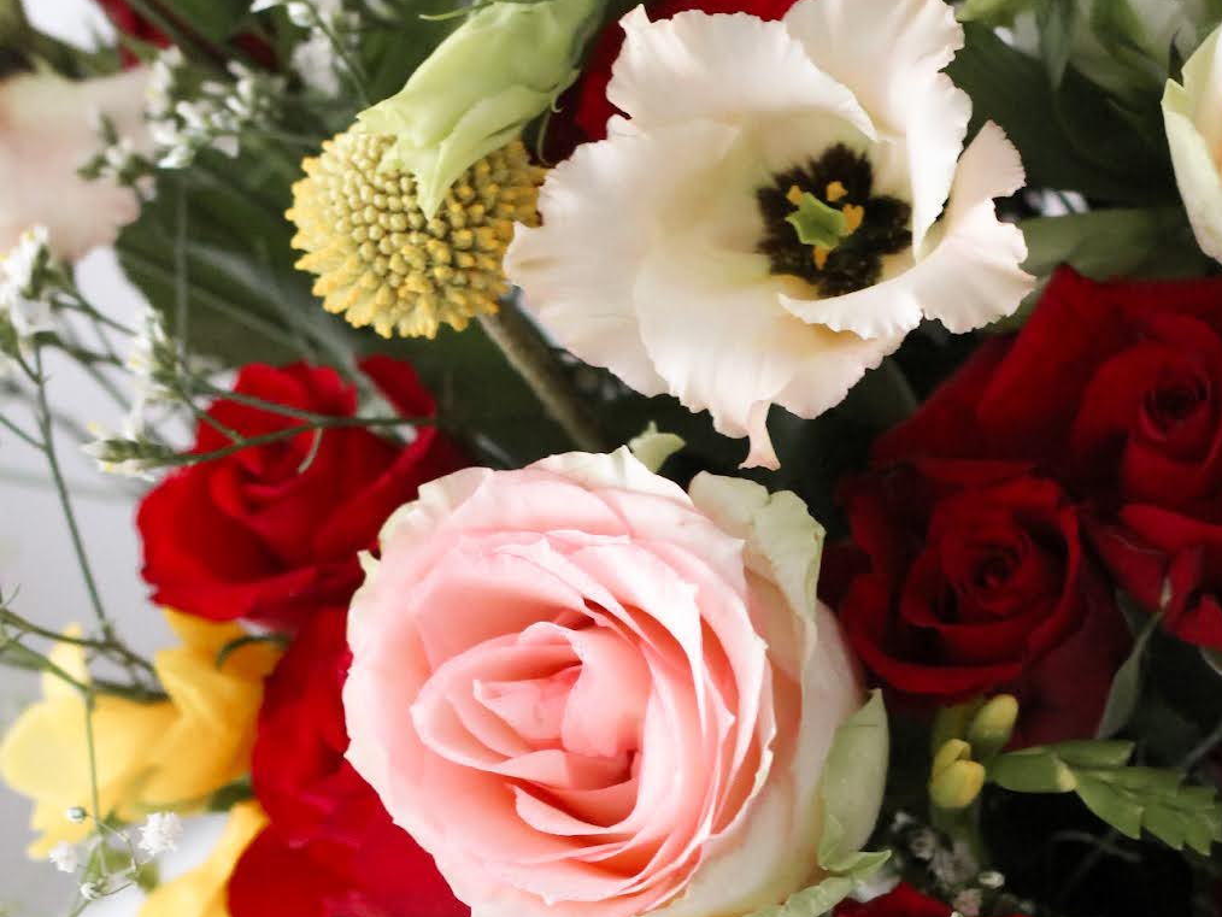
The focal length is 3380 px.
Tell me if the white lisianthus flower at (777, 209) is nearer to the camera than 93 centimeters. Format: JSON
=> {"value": true}
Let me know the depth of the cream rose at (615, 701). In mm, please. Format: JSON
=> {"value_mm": 426}
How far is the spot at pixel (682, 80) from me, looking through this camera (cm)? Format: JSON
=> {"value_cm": 42.9}
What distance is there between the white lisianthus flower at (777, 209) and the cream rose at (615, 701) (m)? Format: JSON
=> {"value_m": 0.077}
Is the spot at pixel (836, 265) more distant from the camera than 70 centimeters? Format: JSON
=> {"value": false}
